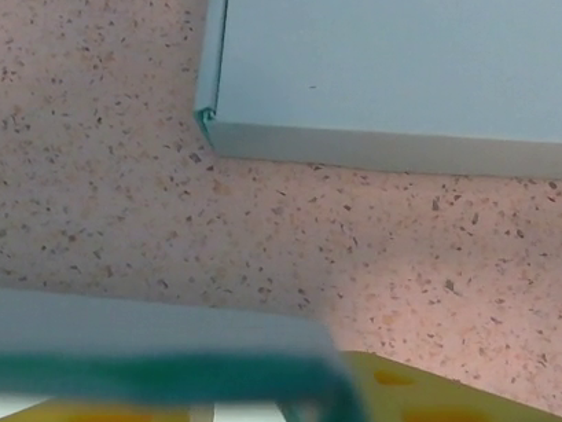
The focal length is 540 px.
Give me the range from the camera to the box located at (403, 25). Report lengths in metres. 0.187
Looking down from my wrist, is the box located at (403, 25) off to my left? No.
